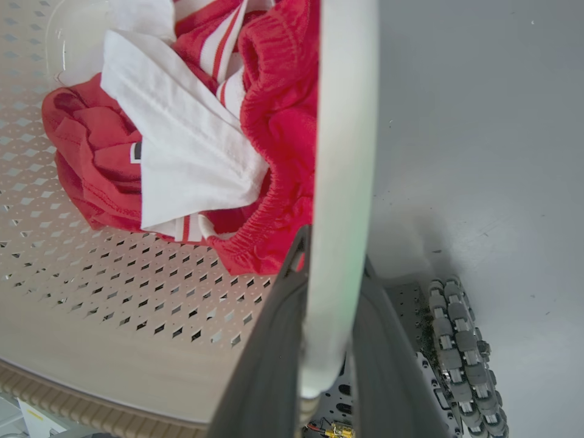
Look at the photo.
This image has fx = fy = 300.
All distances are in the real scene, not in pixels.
The vector from the point at <548, 57> to the point at <485, 93> has a length of eight centimetres.
The segment joining the point at <474, 47> and the point at <427, 175> has a length of seventeen centimetres.
The point at <426, 120> and the point at <404, 159> sit about six centimetres from each other.
In camera coordinates, the point at <460, 75> has a depth of thirty-six centimetres.
The depth of the point at <426, 120> is thirty-nine centimetres.
From the viewpoint of this photo, the point at <474, 47> is thirty-four centimetres away.
The camera sees the point at <548, 57> at a depth of thirty-two centimetres.
Along the camera's viewing axis, the point at <404, 159> is forty-one centimetres out.
